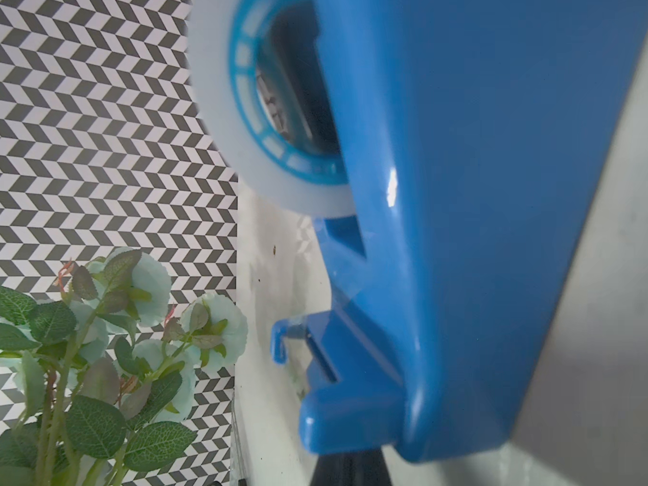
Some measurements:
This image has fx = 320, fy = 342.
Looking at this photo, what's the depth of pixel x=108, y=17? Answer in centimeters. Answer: approx. 52.0 cm
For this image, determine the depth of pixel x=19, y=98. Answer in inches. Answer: approx. 19.1 in
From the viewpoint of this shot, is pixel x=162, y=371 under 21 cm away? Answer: no
